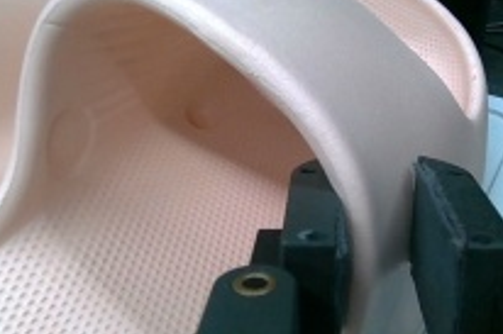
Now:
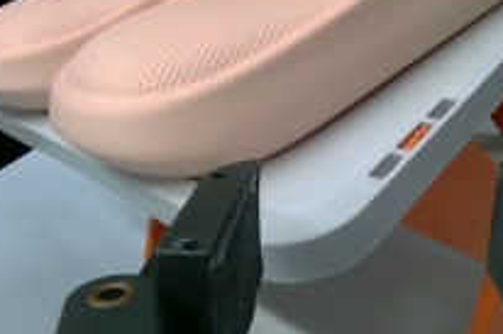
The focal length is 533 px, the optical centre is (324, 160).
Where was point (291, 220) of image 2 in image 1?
out of view
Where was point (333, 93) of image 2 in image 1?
out of view
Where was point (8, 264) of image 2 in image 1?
out of view
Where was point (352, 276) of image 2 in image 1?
out of view
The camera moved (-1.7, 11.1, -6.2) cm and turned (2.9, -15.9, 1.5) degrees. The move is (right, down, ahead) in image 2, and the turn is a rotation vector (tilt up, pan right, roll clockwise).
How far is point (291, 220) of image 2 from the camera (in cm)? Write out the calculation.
Same point in image 1: out of view, so can't triangulate
Depth by eye ≈ 12.3 cm
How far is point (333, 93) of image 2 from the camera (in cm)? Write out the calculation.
Same point in image 1: out of view, so can't triangulate
Depth by eye ≈ 15.0 cm
